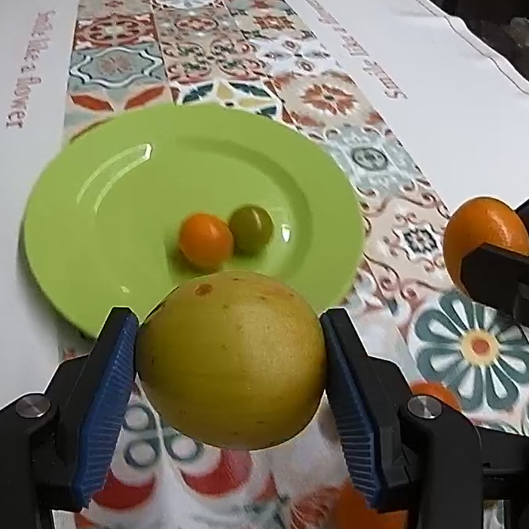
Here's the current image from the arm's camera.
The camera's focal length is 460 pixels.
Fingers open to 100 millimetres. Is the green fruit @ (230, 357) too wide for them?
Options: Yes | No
No
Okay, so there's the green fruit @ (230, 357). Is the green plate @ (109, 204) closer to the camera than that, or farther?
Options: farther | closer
farther
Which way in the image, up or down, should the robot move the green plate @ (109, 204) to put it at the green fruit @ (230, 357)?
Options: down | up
down
